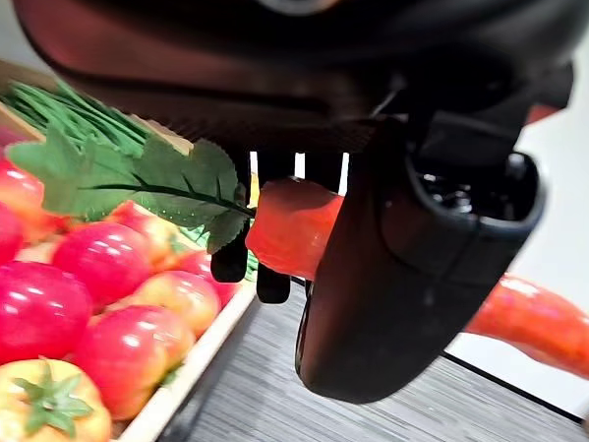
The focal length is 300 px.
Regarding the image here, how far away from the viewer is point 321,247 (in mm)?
107

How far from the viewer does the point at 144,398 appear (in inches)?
7.30

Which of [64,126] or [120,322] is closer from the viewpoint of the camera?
[120,322]

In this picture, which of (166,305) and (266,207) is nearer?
(266,207)

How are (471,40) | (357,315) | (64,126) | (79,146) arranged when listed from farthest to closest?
(64,126), (79,146), (357,315), (471,40)

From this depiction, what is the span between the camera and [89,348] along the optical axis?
0.187 metres

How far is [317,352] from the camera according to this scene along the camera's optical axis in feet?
0.259

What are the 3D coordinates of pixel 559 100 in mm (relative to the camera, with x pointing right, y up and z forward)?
(57, 26, 62)

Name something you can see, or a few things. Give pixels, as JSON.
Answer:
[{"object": "carrot", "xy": [536, 319]}]

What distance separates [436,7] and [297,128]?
3.2 cm

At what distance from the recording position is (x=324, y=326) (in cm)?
7.4

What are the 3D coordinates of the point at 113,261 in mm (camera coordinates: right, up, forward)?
(-152, -34, 258)

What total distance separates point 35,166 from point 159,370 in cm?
15.2

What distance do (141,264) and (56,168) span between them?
0.194 meters

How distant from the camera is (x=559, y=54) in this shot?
46mm

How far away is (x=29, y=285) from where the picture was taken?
0.615 feet

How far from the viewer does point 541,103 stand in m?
0.060

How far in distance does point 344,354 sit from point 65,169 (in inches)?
4.01
